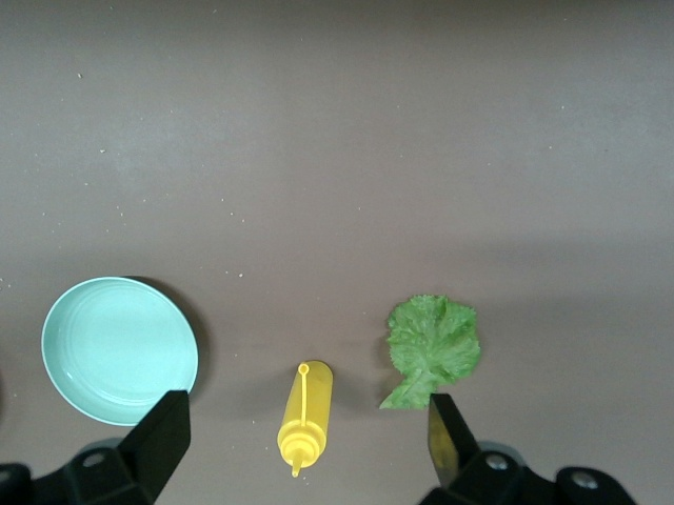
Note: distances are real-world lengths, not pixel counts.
A straight line from the spot at pixel column 48, row 306 to the spot at pixel column 486, row 388 would be 57.8 centimeters long.
The distance of the spot at pixel column 537, row 198 from the spot at pixel column 178, row 62 is about 45.1 centimeters.
Seen from the camera, the spot at pixel column 373, row 234 lies at a depth of 49.6 centimeters.
The z-distance from the camera to the spot at pixel column 537, row 198 is 48.2 centimeters.
The direct distance between the spot at pixel column 373, row 234 and the spot at pixel column 421, row 231 works out to 5.9 centimeters.
